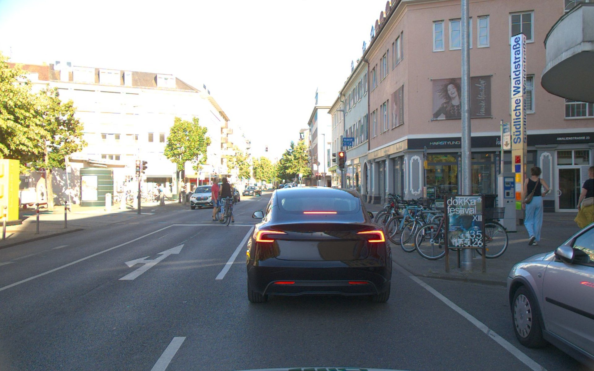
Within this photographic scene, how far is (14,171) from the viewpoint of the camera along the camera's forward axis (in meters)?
19.4

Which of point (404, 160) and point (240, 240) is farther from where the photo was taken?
point (404, 160)

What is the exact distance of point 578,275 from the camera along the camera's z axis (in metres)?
4.01

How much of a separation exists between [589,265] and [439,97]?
2397 cm

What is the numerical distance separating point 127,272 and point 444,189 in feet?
88.9

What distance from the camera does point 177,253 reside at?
11011mm

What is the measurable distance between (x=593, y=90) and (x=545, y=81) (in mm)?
2115

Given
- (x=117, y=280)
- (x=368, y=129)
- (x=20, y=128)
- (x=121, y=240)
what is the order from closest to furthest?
(x=117, y=280)
(x=121, y=240)
(x=20, y=128)
(x=368, y=129)

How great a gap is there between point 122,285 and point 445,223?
20.3 feet

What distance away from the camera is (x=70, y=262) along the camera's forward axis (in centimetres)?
1024

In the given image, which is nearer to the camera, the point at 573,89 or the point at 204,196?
the point at 573,89

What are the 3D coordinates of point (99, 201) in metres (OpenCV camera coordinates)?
(-14.68, 1.29, 36.30)

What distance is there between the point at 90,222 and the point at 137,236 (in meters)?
7.67

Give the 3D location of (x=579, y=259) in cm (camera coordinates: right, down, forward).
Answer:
(221, 58, 398)

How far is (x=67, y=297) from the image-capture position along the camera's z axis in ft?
22.3

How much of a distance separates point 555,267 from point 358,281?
2091mm

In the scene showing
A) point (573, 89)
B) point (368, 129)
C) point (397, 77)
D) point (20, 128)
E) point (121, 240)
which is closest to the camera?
point (573, 89)

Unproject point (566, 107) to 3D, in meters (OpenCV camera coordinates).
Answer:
(13.28, -3.60, 25.05)

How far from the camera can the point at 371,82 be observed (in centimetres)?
3901

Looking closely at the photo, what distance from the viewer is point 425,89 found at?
2716 centimetres

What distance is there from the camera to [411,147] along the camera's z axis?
27258mm

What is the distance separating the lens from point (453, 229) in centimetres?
856

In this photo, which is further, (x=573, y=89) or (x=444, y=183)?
(x=444, y=183)
